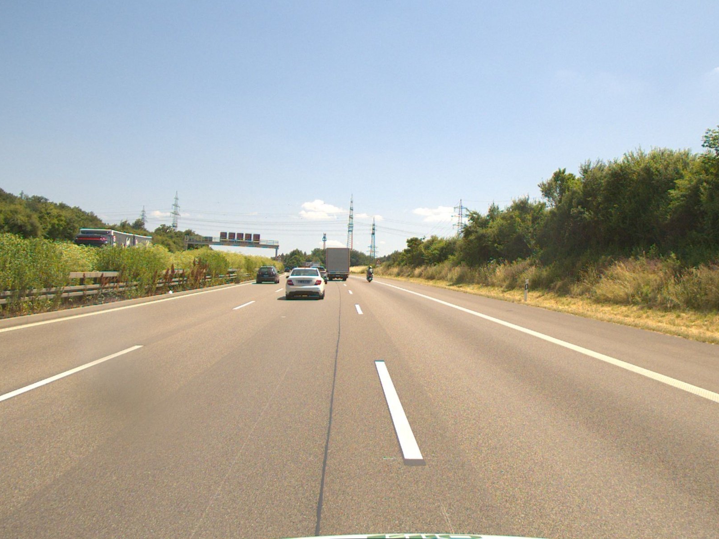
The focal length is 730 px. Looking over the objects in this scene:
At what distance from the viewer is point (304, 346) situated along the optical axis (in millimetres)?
14227

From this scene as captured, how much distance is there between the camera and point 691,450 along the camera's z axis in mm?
6216

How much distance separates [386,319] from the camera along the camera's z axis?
2197 cm

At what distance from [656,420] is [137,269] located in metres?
26.2

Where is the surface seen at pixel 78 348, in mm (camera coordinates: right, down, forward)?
(-5180, 1390, 13617)

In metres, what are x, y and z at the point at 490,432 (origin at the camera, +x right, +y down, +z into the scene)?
(1.25, 1.47, 6.86)

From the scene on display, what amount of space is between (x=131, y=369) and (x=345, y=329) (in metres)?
7.69

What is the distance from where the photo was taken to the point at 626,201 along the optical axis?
123 ft

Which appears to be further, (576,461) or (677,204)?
(677,204)

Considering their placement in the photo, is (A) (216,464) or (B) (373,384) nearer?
(A) (216,464)

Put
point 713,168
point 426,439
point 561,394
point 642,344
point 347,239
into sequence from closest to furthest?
point 426,439, point 561,394, point 642,344, point 713,168, point 347,239

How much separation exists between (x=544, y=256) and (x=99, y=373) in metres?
42.5

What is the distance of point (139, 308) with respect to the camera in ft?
86.8

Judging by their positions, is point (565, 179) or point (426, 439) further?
point (565, 179)

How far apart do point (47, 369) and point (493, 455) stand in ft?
24.5

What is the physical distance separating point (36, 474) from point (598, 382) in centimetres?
731

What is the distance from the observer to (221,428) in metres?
6.99

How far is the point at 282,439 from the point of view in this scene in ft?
21.3

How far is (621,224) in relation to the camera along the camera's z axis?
36564 mm

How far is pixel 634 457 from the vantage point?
19.5 ft

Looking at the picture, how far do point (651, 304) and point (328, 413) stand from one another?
864 inches

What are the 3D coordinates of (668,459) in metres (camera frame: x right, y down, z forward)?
(2.52, 1.48, 5.83)

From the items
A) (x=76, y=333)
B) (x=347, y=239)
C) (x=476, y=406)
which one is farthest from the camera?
(x=347, y=239)
